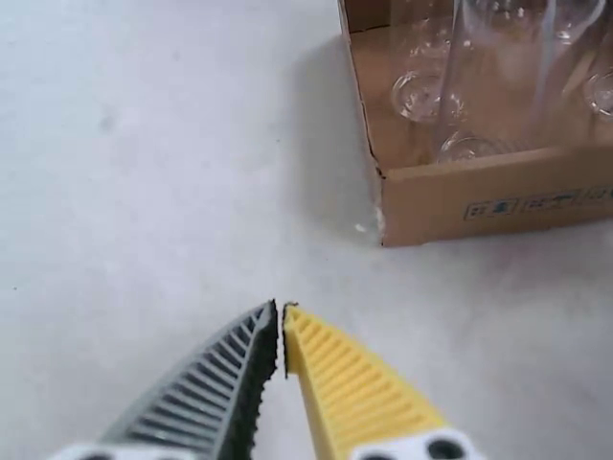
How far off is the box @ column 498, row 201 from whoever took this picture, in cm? About 16.7 cm
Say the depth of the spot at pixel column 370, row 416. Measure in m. About 0.088 m
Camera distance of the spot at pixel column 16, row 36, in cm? About 32.8 cm
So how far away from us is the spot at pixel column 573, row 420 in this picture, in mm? About 152 mm
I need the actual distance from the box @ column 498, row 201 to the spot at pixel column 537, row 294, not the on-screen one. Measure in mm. About 42 mm
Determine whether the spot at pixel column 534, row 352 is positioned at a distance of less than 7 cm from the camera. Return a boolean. False
